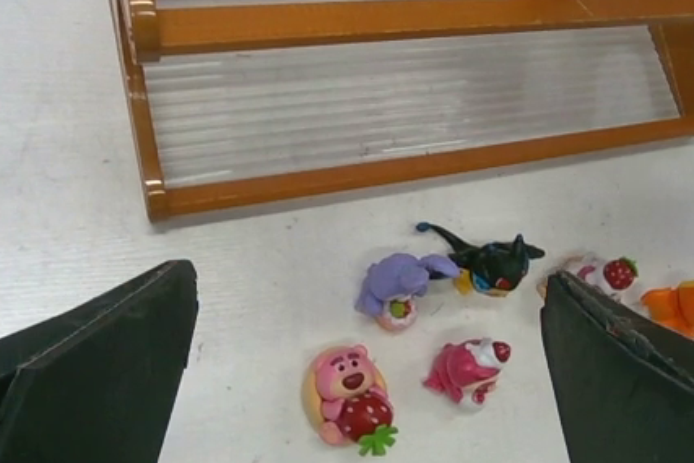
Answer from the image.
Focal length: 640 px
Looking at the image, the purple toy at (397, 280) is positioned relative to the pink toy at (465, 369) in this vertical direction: up.
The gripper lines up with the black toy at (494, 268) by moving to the right.
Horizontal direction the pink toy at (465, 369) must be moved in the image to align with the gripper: left.
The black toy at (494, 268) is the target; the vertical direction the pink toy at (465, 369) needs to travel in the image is up.
